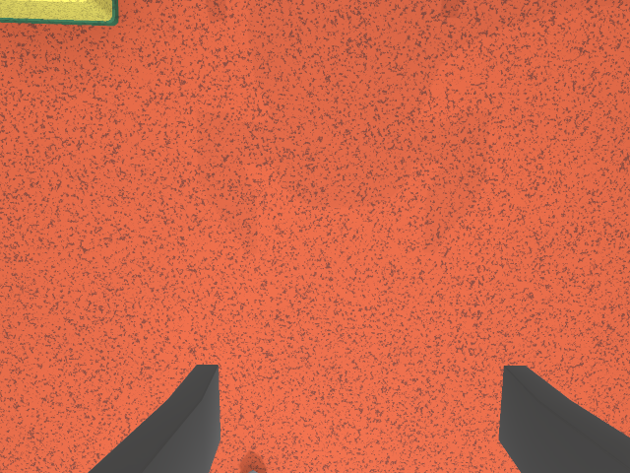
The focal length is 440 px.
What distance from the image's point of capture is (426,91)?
22.0cm

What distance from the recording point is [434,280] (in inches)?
9.19

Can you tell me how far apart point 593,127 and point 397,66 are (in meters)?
0.104

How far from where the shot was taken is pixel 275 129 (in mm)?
221

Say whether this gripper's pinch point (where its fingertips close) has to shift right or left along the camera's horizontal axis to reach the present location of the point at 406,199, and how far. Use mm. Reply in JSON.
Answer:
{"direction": "right", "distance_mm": 33}

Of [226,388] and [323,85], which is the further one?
[226,388]

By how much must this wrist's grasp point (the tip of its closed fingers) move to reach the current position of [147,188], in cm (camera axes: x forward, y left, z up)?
(9.6, 9.8, 7.2)

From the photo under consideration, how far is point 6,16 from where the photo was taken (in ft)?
0.665

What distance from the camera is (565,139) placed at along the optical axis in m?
0.225

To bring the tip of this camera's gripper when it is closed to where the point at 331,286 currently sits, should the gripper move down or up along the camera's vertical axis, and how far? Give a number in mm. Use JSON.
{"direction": "up", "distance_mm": 22}

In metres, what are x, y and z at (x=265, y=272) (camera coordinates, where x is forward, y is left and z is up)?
(0.231, 0.026, -0.019)

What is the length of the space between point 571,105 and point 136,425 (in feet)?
0.924

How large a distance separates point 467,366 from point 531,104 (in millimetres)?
139

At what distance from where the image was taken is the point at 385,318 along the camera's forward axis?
0.236 meters

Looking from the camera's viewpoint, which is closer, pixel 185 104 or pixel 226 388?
pixel 185 104

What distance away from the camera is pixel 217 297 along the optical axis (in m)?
0.233

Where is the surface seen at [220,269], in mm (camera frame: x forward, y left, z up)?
(231, 49, -17)

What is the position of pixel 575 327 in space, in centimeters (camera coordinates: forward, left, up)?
(23.8, -14.0, -4.9)

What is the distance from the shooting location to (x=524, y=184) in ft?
0.746

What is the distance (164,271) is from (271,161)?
0.260ft

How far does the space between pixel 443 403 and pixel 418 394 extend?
1.5 cm

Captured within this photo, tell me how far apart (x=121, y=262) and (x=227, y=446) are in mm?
115

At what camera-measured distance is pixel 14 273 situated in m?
0.229

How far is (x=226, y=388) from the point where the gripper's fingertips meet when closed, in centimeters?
13.1
